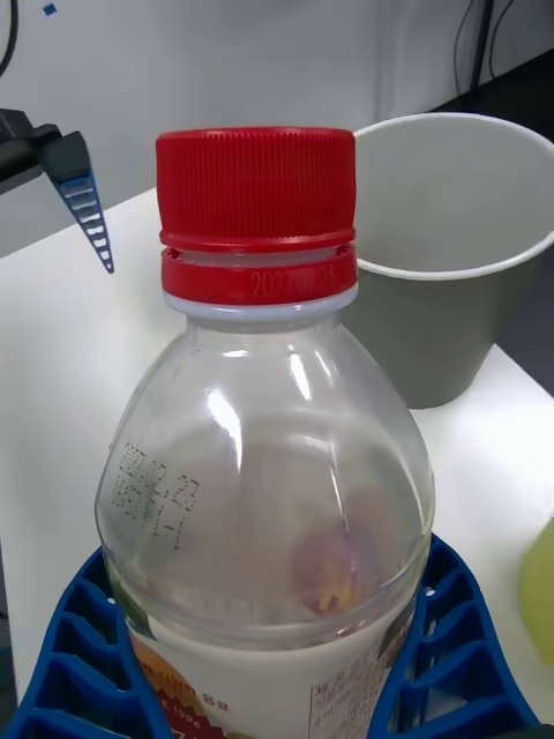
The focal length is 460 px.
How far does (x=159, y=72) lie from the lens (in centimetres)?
142.9

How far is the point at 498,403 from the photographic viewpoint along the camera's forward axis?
487mm

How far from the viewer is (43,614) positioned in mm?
438

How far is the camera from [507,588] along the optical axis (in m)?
0.39

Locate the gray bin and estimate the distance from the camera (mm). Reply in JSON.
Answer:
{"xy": [449, 322], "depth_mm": 353}

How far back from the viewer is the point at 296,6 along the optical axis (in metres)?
1.49

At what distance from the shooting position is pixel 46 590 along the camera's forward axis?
452 mm

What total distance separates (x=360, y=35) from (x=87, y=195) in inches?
70.44

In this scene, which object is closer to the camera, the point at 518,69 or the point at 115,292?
the point at 115,292

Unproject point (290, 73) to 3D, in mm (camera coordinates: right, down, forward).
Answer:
(66, -1095, 1641)

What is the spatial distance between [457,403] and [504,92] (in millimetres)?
2229

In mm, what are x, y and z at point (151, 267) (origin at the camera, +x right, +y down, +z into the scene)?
(-191, -167, 718)

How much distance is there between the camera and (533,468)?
442 millimetres

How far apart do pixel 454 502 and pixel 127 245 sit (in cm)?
62.9

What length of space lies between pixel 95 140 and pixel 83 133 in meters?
0.04

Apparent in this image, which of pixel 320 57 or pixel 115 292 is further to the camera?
pixel 320 57

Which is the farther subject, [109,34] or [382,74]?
[382,74]

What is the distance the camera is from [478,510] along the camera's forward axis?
0.43 metres

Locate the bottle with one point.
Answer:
[264, 485]
